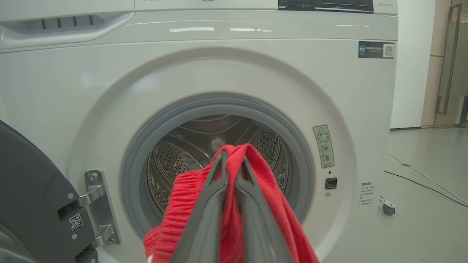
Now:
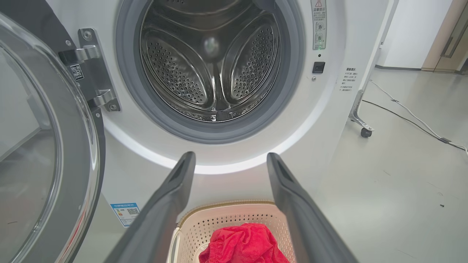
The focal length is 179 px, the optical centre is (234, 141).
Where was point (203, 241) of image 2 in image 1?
out of view
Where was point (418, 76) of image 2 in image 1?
[419, 134]
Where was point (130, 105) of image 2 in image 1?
[130, 234]
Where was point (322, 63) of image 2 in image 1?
[334, 179]
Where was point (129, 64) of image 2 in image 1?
[133, 198]
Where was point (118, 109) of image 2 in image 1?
[117, 242]
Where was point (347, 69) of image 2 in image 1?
[363, 184]
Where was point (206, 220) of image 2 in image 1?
out of view
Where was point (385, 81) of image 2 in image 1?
[389, 144]
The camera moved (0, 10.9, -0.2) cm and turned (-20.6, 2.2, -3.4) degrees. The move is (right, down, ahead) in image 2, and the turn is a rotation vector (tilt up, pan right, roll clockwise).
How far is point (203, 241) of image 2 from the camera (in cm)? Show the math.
Same point in image 1: out of view, so can't triangulate
Estimated depth ~ 47.3 cm
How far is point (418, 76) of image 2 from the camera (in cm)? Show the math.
Same point in image 1: (419, 134)
Lens distortion: too large to triangulate
Estimated depth ~ 244.4 cm
